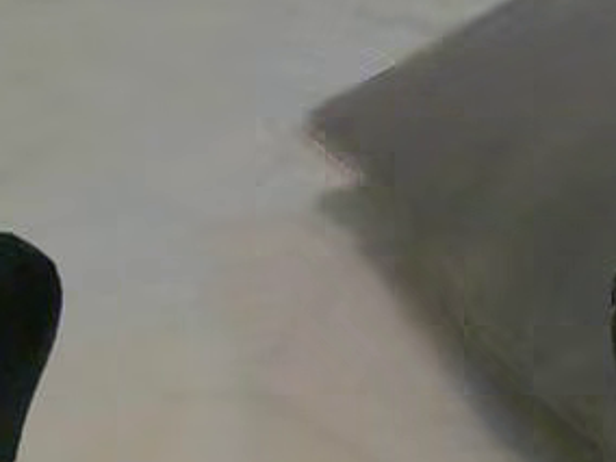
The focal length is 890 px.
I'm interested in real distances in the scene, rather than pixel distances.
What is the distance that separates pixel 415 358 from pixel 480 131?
10.4 centimetres

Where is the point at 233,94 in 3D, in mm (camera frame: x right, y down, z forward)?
(-45, -81, 527)

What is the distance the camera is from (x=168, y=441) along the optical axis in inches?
13.33

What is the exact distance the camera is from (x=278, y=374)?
0.36m

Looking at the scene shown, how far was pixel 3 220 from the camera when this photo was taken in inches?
18.16

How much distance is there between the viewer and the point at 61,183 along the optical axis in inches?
18.89

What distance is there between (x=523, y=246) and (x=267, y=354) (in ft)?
0.45

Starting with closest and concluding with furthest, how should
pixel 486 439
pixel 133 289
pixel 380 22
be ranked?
pixel 486 439 < pixel 133 289 < pixel 380 22

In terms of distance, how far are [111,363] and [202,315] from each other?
1.74 inches

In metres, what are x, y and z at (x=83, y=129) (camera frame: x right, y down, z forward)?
(-0.133, -0.060, 0.522)

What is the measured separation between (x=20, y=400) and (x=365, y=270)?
0.31 metres

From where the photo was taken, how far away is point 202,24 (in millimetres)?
605

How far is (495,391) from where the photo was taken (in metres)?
0.34

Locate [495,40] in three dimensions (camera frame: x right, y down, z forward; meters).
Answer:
(0.066, -0.068, 0.317)

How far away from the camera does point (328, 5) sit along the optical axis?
0.60 metres

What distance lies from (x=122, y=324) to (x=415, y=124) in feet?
0.52

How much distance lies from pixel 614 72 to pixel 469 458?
0.14 m

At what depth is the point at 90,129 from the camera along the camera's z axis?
1.709 feet

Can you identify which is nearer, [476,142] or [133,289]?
[476,142]

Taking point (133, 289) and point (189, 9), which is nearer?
point (133, 289)

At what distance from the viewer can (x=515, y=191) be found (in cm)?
27.3

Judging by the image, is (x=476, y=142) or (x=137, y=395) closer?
(x=476, y=142)

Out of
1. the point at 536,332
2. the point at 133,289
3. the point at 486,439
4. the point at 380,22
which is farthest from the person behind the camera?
the point at 380,22
